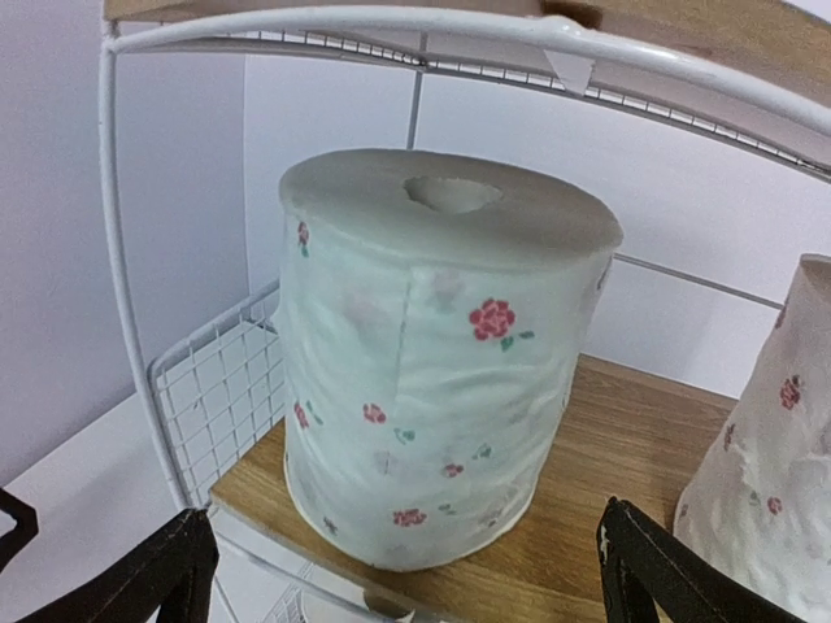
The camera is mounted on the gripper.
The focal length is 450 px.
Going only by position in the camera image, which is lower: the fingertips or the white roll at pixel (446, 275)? the fingertips
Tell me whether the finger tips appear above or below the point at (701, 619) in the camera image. above
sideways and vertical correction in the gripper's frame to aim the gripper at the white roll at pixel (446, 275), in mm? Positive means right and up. 8, 59
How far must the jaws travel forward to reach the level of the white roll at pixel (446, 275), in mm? 14
